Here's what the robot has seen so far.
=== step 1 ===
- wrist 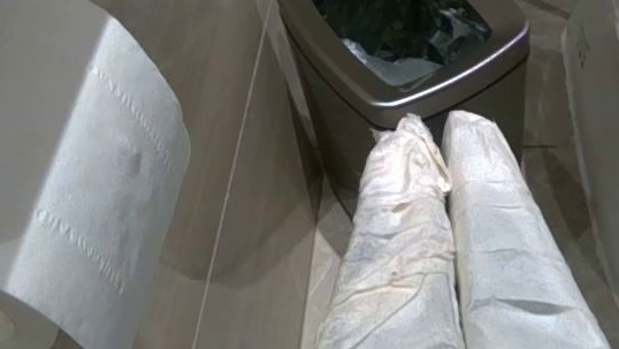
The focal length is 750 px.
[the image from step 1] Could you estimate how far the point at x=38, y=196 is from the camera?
22.4 centimeters.
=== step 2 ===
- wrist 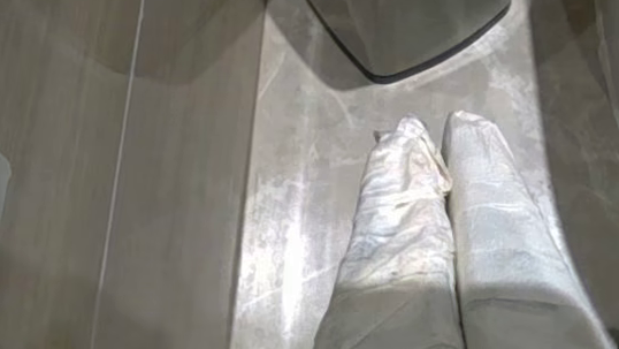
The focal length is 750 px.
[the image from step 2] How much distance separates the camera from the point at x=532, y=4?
77.4 centimeters.
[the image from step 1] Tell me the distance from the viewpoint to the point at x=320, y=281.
91.7 centimeters.
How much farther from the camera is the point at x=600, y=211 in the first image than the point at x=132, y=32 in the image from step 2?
41.7 centimeters.
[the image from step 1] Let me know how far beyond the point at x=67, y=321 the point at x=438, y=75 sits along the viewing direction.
43.3 centimeters.
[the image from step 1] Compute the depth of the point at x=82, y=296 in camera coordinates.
23.5 centimeters.
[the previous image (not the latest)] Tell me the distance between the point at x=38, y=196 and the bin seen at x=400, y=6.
61.8 centimeters.
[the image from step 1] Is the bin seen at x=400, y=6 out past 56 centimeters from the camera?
Yes.
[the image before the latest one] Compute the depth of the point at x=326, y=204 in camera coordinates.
98.5 centimeters.
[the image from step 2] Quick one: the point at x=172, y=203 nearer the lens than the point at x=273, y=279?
Yes.
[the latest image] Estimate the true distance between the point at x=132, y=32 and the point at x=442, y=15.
28.8 centimeters.
